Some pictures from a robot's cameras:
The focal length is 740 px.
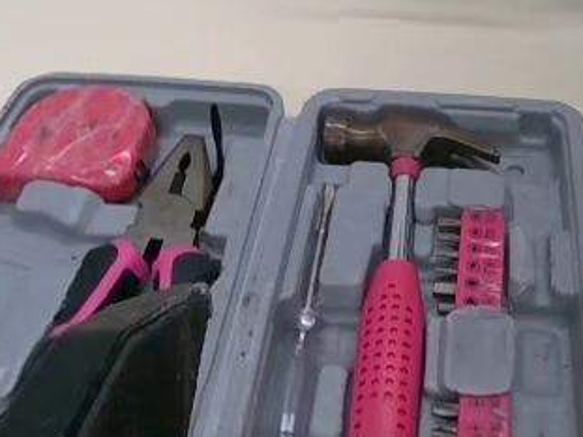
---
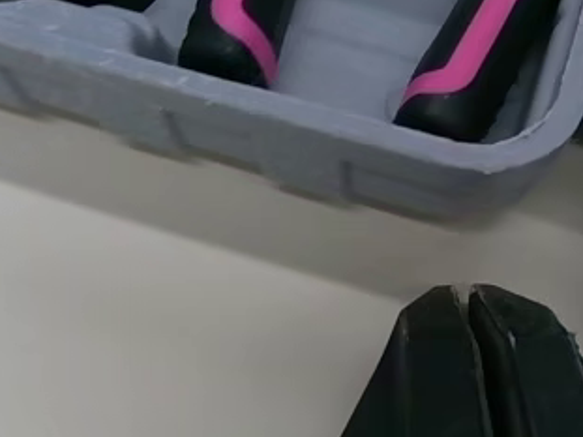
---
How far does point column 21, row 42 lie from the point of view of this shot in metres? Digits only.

0.104

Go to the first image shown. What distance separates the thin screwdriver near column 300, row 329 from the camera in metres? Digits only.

0.258

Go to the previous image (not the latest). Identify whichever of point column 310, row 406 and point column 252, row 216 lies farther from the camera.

point column 252, row 216

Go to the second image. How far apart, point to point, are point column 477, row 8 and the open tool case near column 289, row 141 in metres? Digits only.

0.034

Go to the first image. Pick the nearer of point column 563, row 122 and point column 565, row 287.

point column 565, row 287

